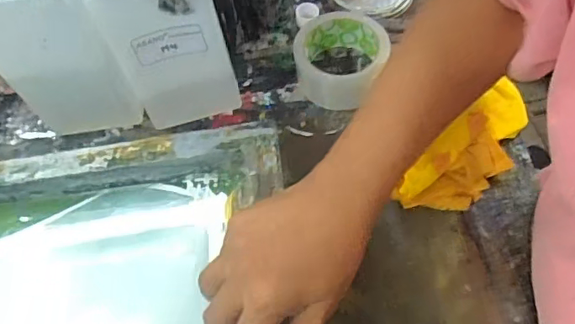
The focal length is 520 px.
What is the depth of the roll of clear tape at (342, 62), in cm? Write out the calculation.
Opposite edges: (340, 11), (340, 112)
Real span: about 10.6 cm
Span in the image = 112 - 11 = 101 px
Distance = focal length * real span / span in the image = 520 * 10.6 / 101 = 54.6 cm
